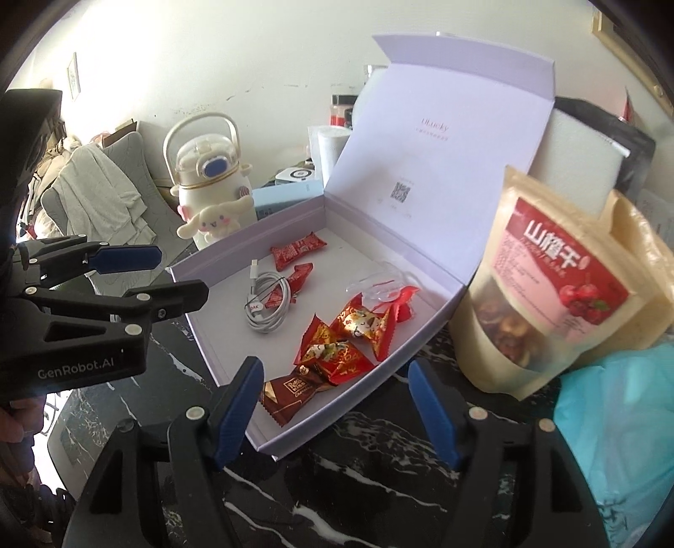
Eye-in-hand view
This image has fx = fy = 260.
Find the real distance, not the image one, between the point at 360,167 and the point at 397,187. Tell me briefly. approx 5.8 cm
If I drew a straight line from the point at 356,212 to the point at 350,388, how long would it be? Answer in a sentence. I get 20.5 cm.
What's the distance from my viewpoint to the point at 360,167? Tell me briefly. Estimated at 28.0 cm.
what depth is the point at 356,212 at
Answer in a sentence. It's 29.3 cm away.
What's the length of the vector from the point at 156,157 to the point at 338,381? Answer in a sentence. It's about 107.2 cm.
